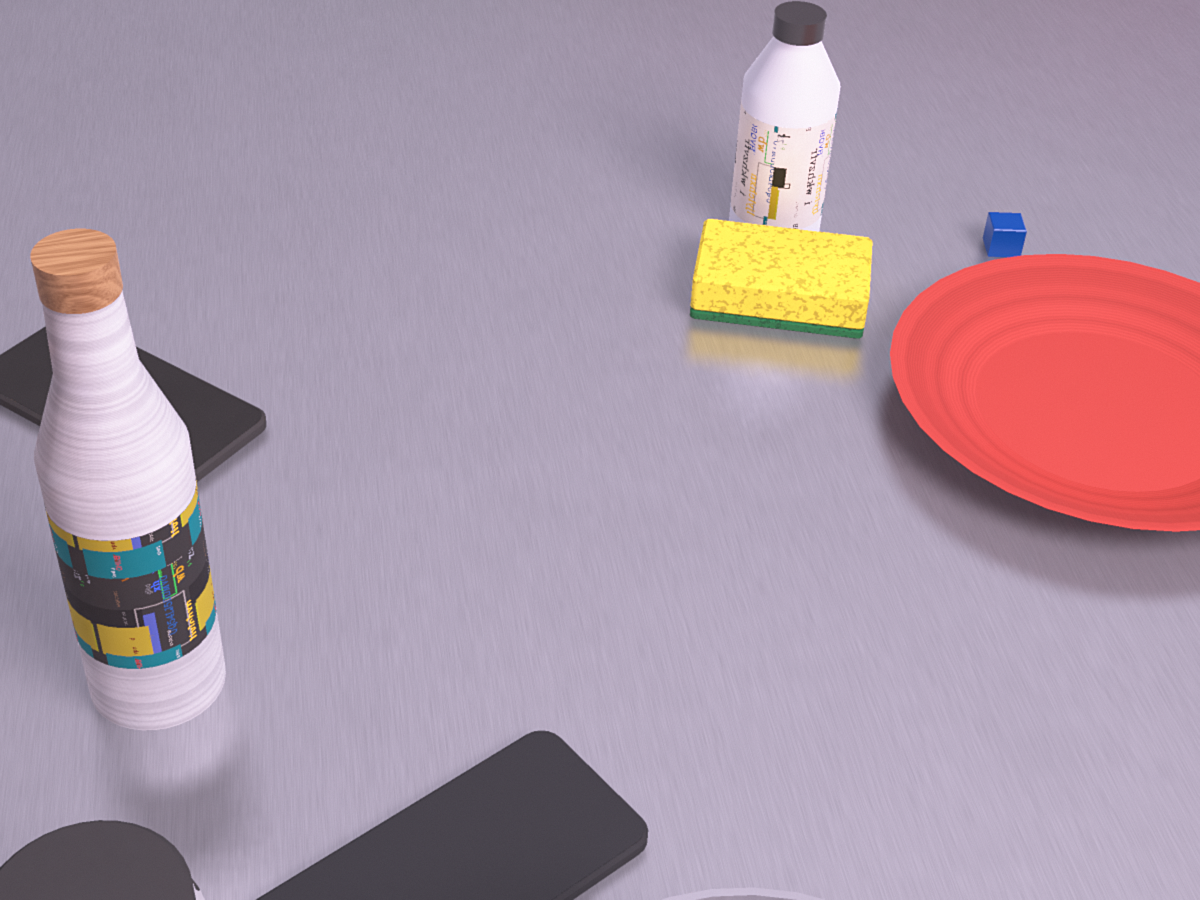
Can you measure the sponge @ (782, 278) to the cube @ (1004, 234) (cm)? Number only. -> 16.1
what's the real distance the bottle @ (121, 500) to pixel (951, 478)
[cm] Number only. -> 43.7
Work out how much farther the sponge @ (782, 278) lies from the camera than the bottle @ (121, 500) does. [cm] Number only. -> 31.6
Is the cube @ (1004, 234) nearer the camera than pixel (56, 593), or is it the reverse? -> pixel (56, 593)
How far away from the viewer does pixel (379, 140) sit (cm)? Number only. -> 112.2
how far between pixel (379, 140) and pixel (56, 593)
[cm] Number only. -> 43.7
